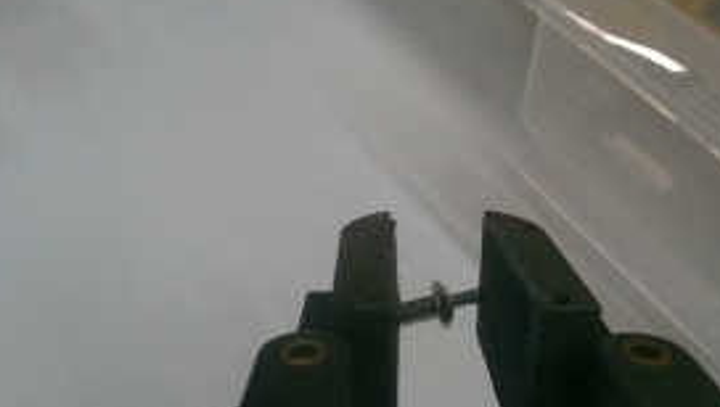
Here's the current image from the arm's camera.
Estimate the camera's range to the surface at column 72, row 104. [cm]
About 26.5 centimeters
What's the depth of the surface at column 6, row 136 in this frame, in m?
About 0.260 meters
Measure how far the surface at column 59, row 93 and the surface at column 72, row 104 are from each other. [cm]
About 1.0 centimeters
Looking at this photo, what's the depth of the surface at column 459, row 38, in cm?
About 26.0 centimeters
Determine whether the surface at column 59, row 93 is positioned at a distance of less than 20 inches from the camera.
Yep
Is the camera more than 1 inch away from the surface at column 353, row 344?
Yep
